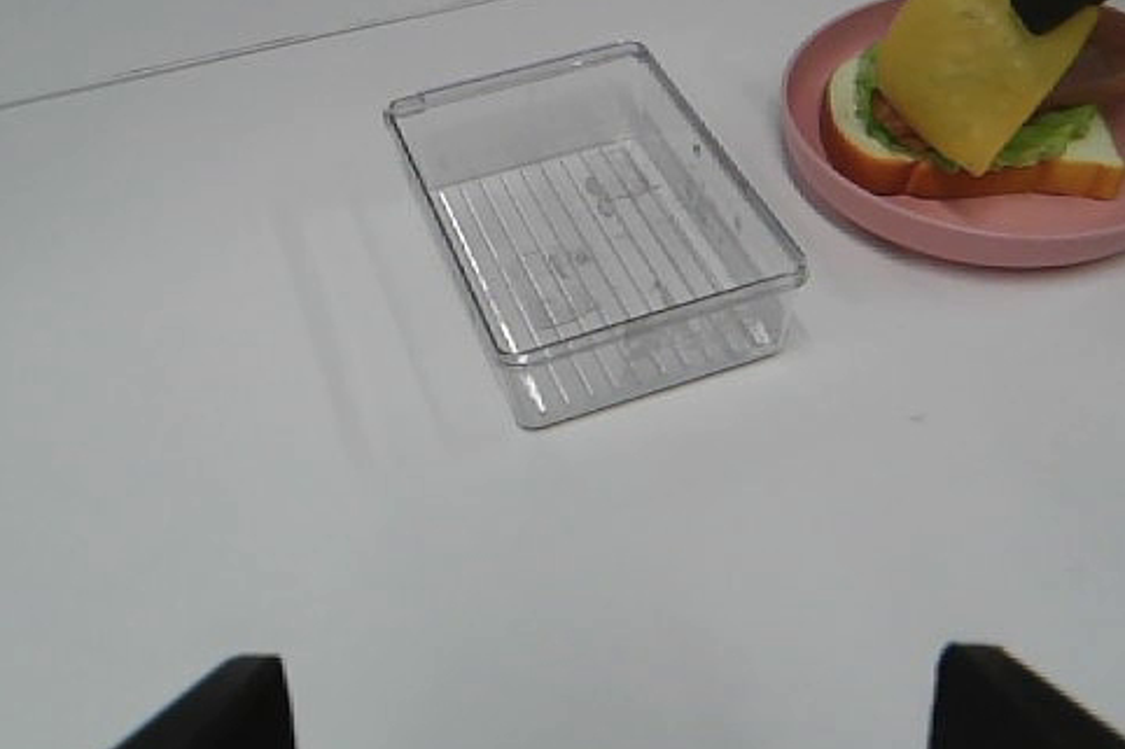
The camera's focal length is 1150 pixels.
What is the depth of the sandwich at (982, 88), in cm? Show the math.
Physical size ≈ 12.6 cm
Edge pixels: (862, 53), (1110, 126)
Size in pixels = √((1110 - 862)² + (126 - 53)²) = 259 px
Distance from the camera = focal length × physical size / size in pixels = 1150 × 12.6 / 259 = 55.9 cm
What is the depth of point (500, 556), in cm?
43.4
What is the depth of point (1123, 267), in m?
0.526
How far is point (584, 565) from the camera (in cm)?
42.9
